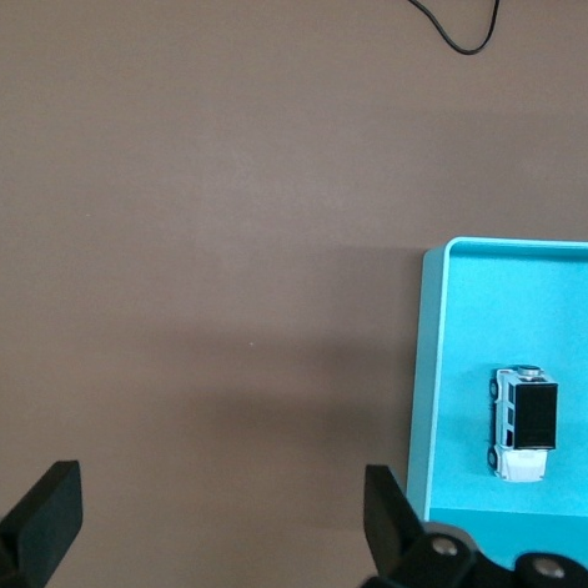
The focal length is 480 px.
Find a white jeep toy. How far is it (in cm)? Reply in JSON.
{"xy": [523, 392], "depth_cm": 49.5}
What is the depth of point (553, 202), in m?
0.526
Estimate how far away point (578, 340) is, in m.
0.538
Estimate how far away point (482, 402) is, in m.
0.550
